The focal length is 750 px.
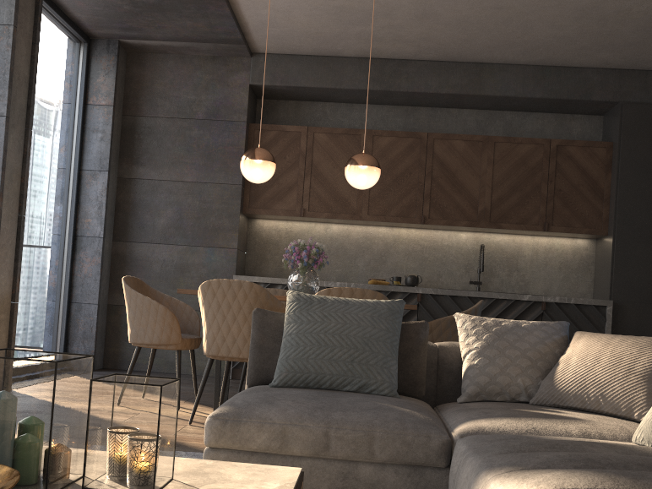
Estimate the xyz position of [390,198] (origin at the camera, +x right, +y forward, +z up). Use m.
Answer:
(0.61, 7.05, 0.43)

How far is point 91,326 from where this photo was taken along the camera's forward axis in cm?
662

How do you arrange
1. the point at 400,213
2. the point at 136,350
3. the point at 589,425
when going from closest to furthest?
the point at 589,425 < the point at 136,350 < the point at 400,213

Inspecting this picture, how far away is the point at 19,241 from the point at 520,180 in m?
4.39

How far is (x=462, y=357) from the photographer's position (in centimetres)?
324

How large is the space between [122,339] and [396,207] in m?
2.85

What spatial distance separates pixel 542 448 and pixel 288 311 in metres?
1.43

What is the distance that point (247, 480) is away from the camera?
1640mm

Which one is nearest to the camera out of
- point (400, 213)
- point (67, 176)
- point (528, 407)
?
point (528, 407)

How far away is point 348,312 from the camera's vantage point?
3164mm

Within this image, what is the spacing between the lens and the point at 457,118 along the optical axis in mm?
7430

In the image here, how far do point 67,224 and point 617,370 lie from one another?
5.12 meters

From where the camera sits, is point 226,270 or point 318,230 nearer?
point 226,270

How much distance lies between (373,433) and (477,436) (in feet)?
1.14

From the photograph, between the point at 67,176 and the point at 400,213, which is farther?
the point at 400,213

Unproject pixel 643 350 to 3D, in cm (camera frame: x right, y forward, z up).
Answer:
(123, 288, -41)

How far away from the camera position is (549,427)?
8.29 ft

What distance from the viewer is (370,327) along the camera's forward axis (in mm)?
3108

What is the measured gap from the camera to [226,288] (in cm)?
411

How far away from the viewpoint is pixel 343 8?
5.95m

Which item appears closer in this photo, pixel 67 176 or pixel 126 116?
pixel 67 176

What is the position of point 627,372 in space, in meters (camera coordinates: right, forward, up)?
(1.14, 2.82, -0.49)

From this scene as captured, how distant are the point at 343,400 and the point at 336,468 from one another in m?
0.29
